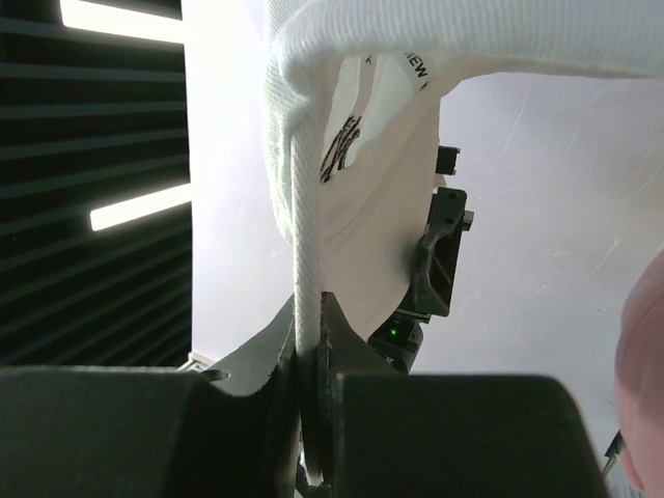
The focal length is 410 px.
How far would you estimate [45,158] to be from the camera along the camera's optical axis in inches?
65.30

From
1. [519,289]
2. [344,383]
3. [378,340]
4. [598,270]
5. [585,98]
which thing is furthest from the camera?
[519,289]

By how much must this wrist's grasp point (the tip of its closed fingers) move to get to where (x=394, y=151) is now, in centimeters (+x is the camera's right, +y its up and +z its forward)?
(3.4, 6.3, 3.2)

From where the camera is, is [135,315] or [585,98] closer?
[585,98]

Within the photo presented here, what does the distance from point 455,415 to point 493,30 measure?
5.9 cm

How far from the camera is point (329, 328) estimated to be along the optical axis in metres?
0.105

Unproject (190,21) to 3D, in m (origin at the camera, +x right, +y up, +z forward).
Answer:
(-0.267, 0.440, 0.757)

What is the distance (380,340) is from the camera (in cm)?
38.9

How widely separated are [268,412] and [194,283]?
1.017 meters

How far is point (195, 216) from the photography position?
92.7 cm

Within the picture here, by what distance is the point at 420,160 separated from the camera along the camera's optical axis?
210 millimetres

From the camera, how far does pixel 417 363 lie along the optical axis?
81.7 cm

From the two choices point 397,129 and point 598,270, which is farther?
point 598,270

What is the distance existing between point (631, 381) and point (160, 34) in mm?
2507

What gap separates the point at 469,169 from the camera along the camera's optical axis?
63.7 cm

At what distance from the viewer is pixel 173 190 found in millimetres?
2405

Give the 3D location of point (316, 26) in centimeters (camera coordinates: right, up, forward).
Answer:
(-0.3, 4.2, 7.4)

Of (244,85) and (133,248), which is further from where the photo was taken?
(133,248)

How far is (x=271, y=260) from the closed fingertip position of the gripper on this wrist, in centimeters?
73.6

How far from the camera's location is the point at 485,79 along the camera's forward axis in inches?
22.82

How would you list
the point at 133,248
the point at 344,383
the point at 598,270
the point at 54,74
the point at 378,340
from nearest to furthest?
the point at 344,383, the point at 378,340, the point at 598,270, the point at 54,74, the point at 133,248

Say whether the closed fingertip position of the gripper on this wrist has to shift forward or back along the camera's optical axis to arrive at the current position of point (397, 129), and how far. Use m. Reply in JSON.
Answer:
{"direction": "forward", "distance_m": 0.024}

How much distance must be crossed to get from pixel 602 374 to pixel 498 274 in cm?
24.0

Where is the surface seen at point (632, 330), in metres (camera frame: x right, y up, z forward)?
(0.111, -0.028, 0.149)

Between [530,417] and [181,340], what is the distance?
10.248ft

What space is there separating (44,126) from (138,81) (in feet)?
1.677

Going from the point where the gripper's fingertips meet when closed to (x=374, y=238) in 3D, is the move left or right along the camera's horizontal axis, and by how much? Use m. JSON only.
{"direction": "right", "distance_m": 0.026}
